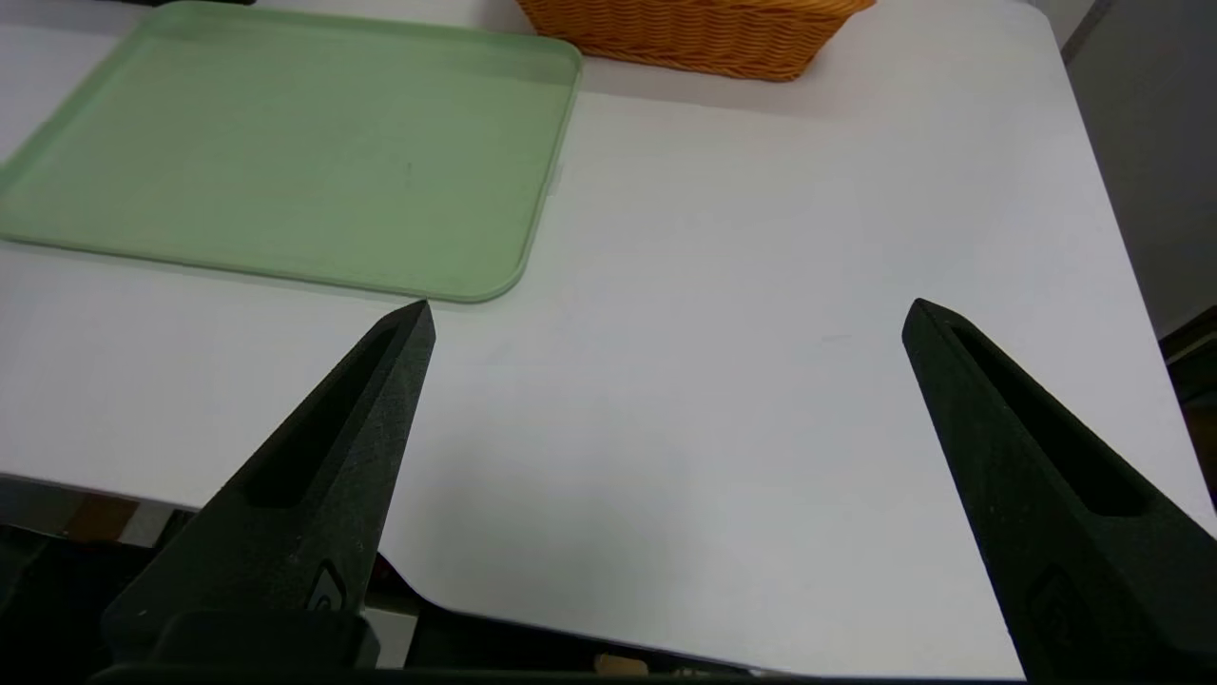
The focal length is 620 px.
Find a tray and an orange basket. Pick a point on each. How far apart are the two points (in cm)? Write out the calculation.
Tray: pixel (286, 144), depth ≈ 45.5 cm
Orange basket: pixel (700, 37), depth ≈ 47.3 cm
Offset across the image ≈ 32.2 cm
Depth offset = 47.3 − 45.5 = 1.8 cm
Distance = √(offset across the image² + depth offset²) = √(32.2² + 1.8²) = 32.3 cm
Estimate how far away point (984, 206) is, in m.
0.435
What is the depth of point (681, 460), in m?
0.336
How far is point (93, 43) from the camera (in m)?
0.517
